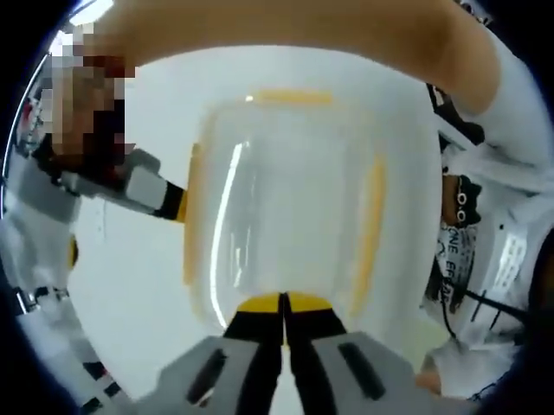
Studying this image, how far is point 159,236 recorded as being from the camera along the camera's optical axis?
212 mm

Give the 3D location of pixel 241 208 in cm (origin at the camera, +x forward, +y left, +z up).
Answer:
(20.0, 4.5, -0.1)

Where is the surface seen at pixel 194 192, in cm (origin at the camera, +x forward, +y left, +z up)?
(20.5, 10.8, 1.9)

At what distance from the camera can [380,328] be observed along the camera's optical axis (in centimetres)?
18.5

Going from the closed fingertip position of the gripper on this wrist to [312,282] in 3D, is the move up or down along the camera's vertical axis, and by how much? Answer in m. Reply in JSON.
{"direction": "down", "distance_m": 0.035}

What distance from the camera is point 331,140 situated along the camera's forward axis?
19.1 cm

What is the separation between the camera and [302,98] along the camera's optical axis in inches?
7.60

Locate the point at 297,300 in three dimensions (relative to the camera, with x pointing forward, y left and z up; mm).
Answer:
(90, -8, -51)

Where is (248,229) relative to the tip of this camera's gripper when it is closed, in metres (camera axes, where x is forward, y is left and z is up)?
(0.075, 0.035, 0.026)

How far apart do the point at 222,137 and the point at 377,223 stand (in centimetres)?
20.8

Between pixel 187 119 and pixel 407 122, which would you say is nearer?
pixel 407 122

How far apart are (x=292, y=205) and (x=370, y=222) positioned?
0.090 m

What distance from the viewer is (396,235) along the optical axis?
185mm

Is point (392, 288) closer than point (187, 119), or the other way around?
point (392, 288)

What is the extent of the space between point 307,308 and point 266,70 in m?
0.266

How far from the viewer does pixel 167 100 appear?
0.693 ft

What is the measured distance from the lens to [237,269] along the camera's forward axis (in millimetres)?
201

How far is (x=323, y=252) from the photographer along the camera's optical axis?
19.2 centimetres

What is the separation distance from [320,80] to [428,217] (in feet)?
0.741

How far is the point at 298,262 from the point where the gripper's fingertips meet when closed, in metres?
0.074

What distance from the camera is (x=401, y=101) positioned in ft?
0.592

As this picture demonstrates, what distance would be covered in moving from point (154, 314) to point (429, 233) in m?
0.444

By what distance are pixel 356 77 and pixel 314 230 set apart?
21.2cm

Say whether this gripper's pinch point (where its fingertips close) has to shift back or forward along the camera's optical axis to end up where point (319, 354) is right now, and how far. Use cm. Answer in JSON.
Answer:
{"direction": "back", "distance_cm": 7.9}
